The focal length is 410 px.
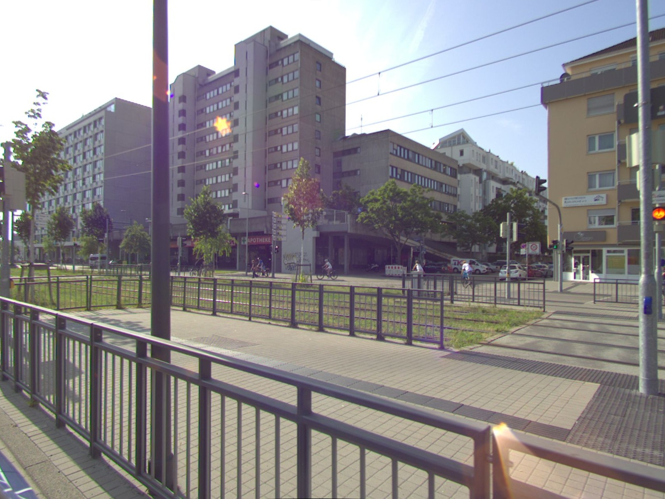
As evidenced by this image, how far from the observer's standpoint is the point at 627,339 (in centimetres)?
834

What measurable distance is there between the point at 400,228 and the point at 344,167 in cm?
2438

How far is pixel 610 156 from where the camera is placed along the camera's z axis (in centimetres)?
3106

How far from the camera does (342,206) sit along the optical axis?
5658 centimetres

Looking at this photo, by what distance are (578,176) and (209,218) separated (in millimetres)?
27506

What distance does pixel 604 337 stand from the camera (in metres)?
8.64

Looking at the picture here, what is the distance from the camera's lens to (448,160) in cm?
8019

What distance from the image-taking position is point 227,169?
75.8m

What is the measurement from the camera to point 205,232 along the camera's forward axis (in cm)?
2736

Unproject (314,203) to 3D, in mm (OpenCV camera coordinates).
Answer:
(-949, -2278, 21327)

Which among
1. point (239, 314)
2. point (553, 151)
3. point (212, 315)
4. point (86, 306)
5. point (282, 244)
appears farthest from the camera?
point (282, 244)

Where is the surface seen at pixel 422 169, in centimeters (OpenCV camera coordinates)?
(1553, -1335, 7202)

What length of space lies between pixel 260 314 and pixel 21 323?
532 cm

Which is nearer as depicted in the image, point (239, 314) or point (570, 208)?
point (239, 314)

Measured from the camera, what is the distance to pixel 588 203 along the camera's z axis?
104ft

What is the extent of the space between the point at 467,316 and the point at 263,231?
40.2 m

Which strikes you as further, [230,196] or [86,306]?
[230,196]

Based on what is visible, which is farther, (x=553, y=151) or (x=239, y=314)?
(x=553, y=151)

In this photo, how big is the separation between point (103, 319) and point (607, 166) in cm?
3426

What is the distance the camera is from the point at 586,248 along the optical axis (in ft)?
109

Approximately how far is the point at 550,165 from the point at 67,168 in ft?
109

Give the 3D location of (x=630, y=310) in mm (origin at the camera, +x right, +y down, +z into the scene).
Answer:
(9754, 1924, 13950)

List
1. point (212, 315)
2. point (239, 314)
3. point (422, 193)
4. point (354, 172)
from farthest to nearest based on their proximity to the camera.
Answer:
1. point (354, 172)
2. point (422, 193)
3. point (239, 314)
4. point (212, 315)
